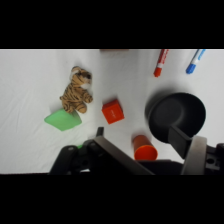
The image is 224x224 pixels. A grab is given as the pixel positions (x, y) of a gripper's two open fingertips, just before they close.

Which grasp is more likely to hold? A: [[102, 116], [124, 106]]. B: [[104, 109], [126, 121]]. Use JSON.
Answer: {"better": "A", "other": "finger_hits_object"}

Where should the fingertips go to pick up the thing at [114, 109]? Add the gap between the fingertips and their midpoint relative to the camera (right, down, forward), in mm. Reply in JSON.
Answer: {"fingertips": [[102, 115], [123, 106]], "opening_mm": 79, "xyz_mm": [2, -9, 416]}

